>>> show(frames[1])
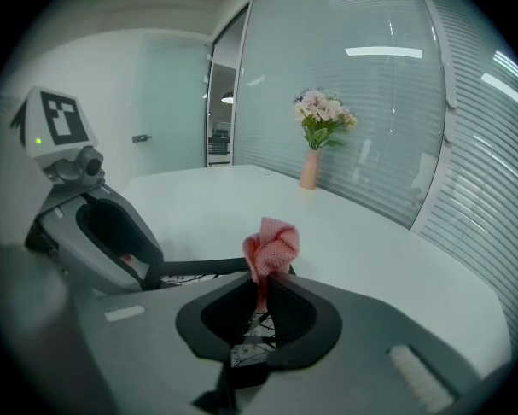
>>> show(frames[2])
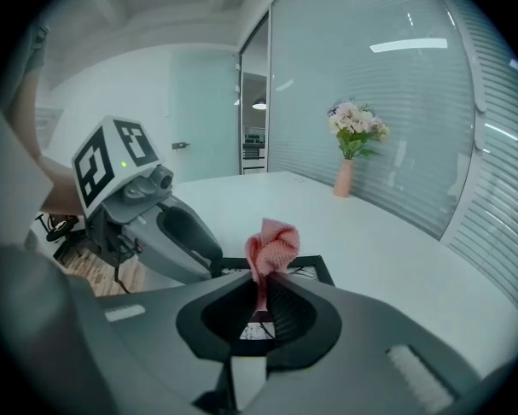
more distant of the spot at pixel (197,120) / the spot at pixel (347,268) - the spot at pixel (197,120)
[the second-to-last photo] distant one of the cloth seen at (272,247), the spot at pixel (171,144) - the spot at pixel (171,144)
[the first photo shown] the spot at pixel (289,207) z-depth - 287 mm
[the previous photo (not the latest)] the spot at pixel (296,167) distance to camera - 540 mm
